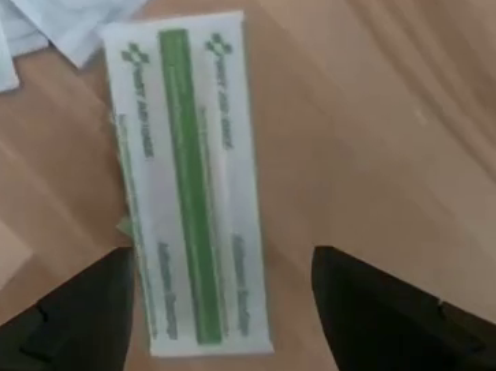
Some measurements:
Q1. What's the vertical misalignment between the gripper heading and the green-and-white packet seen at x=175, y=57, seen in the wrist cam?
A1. Up by 2 inches

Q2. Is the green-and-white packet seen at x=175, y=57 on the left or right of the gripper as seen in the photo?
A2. Left

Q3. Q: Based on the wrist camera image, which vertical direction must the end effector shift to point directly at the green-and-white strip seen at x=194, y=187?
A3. Up

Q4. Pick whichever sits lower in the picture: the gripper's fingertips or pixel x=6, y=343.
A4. Pixel x=6, y=343

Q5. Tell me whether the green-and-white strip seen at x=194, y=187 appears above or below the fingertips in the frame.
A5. Above

